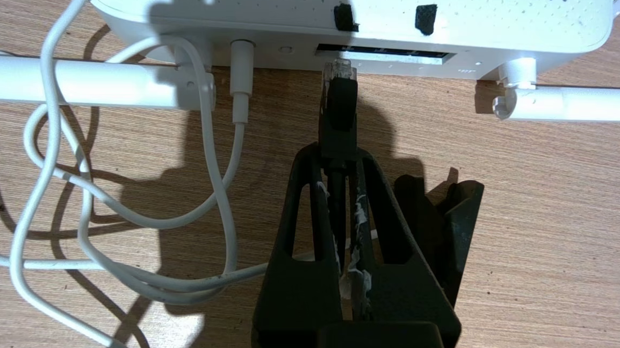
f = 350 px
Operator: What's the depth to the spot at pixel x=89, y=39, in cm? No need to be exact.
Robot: 14 cm
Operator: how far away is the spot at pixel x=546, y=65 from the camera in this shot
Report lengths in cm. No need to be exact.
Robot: 15 cm
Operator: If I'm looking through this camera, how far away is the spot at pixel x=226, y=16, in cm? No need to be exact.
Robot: 12 cm
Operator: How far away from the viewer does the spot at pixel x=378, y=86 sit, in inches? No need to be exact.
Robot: 6 in
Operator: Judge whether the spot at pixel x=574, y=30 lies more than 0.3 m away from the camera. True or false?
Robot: False
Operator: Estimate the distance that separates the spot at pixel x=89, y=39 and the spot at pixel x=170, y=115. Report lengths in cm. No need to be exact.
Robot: 5 cm
